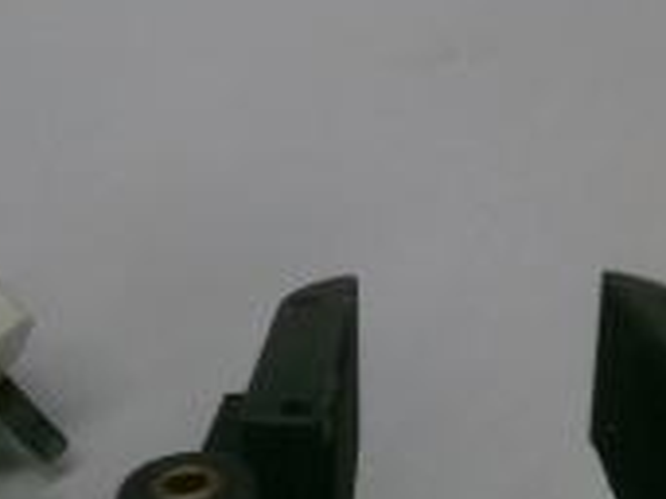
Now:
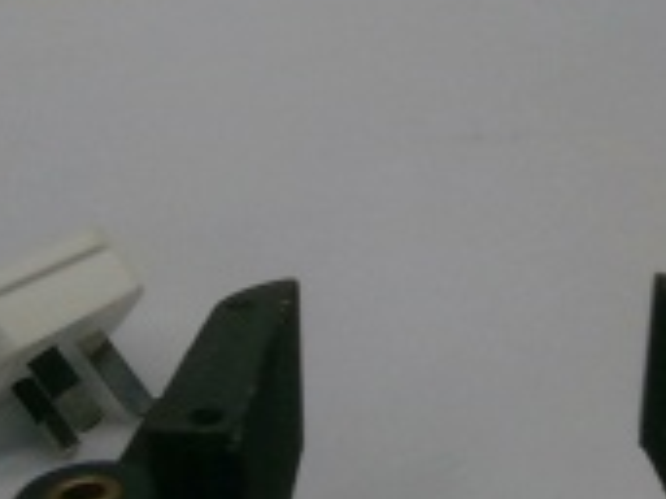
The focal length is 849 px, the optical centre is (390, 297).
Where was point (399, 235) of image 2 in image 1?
[351, 194]
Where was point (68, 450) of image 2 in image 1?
out of view
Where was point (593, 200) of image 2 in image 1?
[577, 126]
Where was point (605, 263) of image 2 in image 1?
[589, 204]
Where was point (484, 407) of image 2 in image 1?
[447, 402]
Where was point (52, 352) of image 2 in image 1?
out of view
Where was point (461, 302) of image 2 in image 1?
[422, 271]
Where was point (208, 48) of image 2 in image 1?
out of view
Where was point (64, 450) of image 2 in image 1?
out of view
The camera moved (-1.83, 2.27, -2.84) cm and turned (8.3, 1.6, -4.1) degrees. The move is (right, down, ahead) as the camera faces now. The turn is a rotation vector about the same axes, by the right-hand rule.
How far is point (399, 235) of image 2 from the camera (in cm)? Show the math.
In image 1: (351, 194)
Lens distortion: small
Corrected for the turn = (351, 194) rotated by (-8.3, -1.6, 4.1) degrees = (331, 314)
Disparity in y = 314 - 235 = 79 px
Pixels from centre = 314 - 297 = 17 px
Depth = (focal length * move down - pixels from centre * move ahead) / disparity = (849 * 2.27 - 17 * (-2.84)) / 79 = (1927.23 - (-48.28)) / 79 = 1975.51 / 79 = 25.0 cm
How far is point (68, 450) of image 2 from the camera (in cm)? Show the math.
In image 1: out of view, so can't triangulate
Estimated depth: about 17.3 cm
